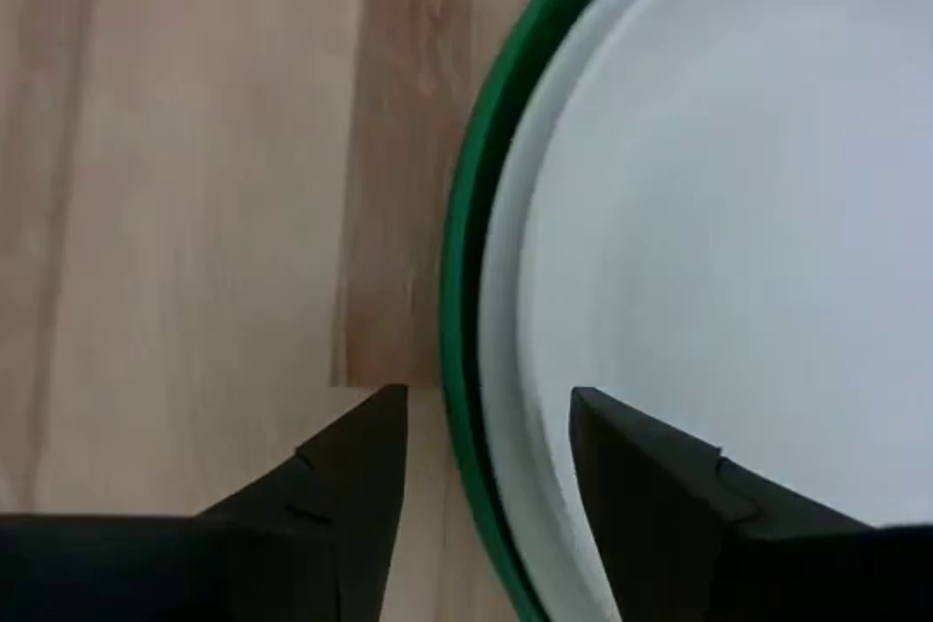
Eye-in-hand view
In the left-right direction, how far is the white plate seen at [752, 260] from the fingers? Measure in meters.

Maybe 0.066 m to the right.

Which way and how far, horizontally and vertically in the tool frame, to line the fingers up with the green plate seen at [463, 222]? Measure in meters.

The gripper should go 0.005 m to the left and 0.035 m up.

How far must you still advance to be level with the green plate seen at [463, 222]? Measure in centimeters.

Looks like 1.4 cm.

